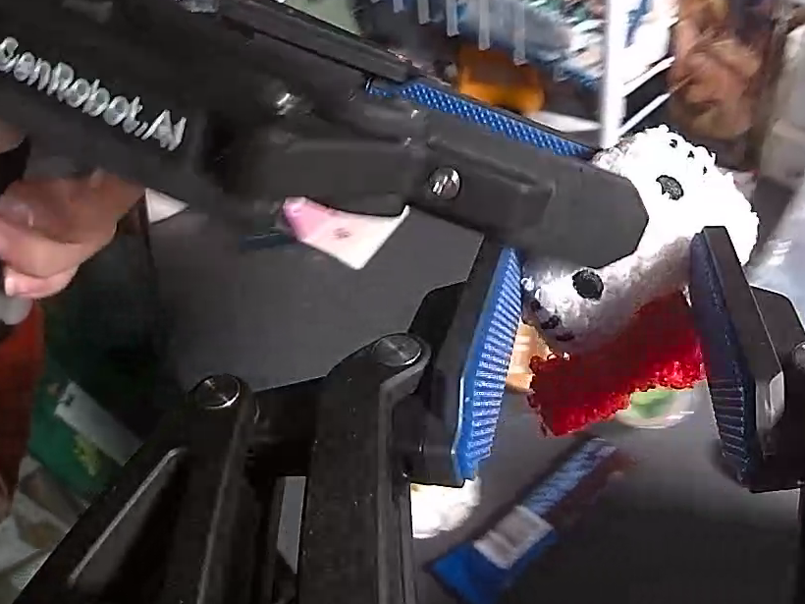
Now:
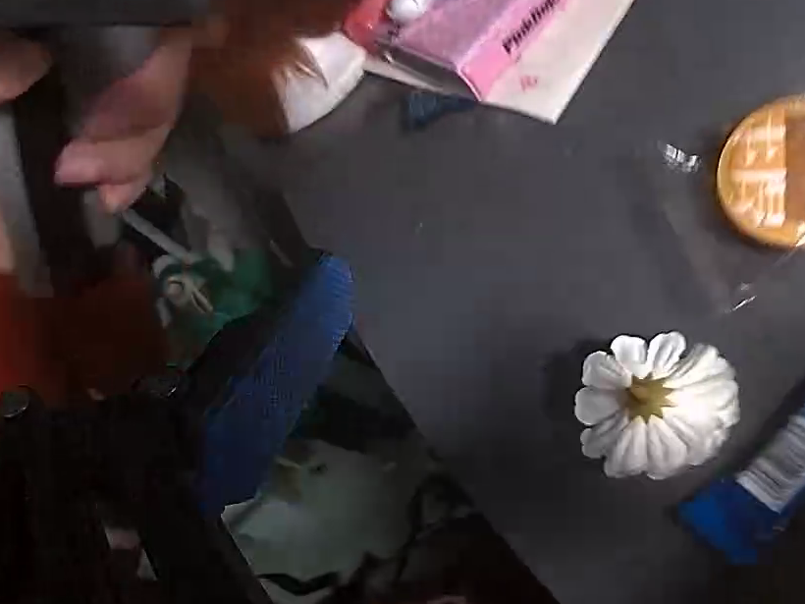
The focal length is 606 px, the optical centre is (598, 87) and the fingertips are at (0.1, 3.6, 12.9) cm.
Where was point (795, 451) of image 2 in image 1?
[518, 529]
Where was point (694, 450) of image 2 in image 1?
[445, 519]
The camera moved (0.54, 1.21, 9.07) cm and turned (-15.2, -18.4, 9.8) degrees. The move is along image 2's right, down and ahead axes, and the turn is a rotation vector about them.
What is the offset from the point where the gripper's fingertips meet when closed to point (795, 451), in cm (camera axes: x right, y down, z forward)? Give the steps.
Match in image 1: (518, 529)
Lens distortion: too large to triangulate
Depth ≈ 16.6 cm
Right of the camera ≈ 6.5 cm
Down from the camera ≈ 12.0 cm
From the fingertips = (right, down, depth) - fingertips = (6.5, 12.0, 16.6) - (0.1, 3.6, 12.9) = (6.4, 8.4, 3.7) cm
Would the fingertips close on that exact spot? no
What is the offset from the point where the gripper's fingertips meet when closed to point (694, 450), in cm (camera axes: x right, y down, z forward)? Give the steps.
Match in image 1: (445, 519)
Lens distortion: too large to triangulate
Depth ≈ 17.5 cm
Right of the camera ≈ 3.2 cm
Down from the camera ≈ 12.2 cm
From the fingertips = (right, down, depth) - fingertips = (3.2, 12.2, 17.5) - (0.1, 3.6, 12.9) = (3.1, 8.6, 4.6) cm
Would the fingertips close on that exact spot? no
